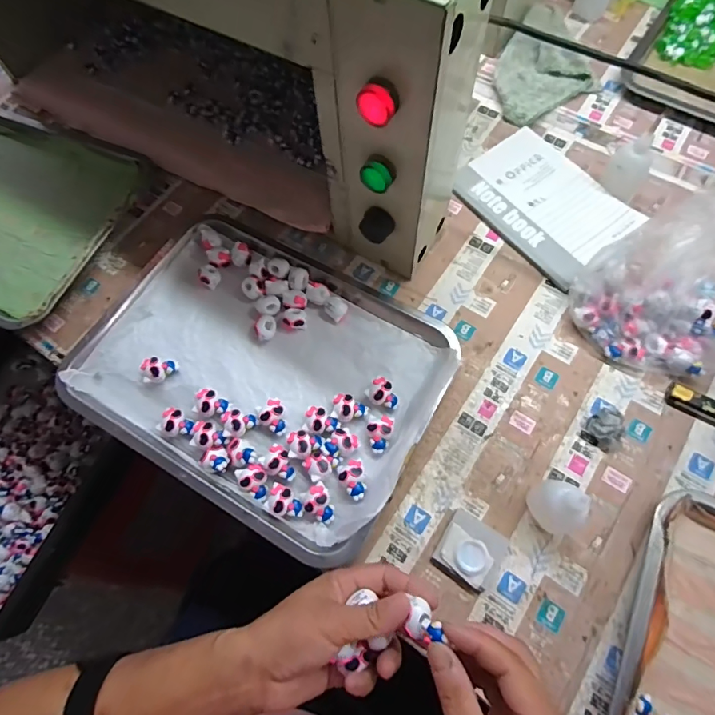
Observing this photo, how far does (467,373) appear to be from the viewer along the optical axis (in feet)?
1.511

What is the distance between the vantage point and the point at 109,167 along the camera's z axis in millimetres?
618

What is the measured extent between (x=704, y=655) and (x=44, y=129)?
0.937 meters

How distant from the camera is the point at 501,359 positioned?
467 mm

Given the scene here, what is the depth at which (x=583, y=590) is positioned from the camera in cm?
38.4

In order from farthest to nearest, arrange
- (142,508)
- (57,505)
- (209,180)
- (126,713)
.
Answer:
1. (142,508)
2. (57,505)
3. (209,180)
4. (126,713)

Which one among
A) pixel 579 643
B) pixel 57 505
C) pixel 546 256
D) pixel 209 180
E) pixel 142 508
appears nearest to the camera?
pixel 579 643

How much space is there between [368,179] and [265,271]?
0.545 feet

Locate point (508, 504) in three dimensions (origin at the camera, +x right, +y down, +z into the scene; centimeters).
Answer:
(13.8, 13.4, 41.4)

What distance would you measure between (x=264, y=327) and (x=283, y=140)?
25.4cm

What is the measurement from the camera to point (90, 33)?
64.4cm

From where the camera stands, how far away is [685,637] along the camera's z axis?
37.0 centimetres

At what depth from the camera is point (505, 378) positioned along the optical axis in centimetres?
46.0

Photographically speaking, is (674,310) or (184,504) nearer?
(674,310)

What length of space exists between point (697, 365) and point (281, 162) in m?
0.502

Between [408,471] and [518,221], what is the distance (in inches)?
12.25

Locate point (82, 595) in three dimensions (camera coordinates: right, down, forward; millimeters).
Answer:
(-614, 532, 1014)

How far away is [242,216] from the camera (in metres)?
0.550

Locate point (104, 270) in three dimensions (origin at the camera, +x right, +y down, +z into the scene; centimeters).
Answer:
(-29.6, -10.1, 53.0)

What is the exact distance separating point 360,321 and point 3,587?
0.599 metres

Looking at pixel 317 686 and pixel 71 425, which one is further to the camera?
pixel 71 425

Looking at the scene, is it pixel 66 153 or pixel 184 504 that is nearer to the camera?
pixel 66 153

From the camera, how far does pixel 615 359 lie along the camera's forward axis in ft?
1.479
